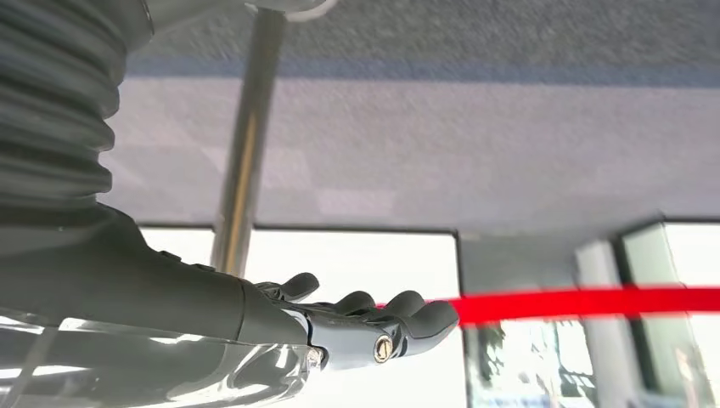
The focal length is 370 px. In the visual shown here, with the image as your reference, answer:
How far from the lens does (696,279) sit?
2.455m
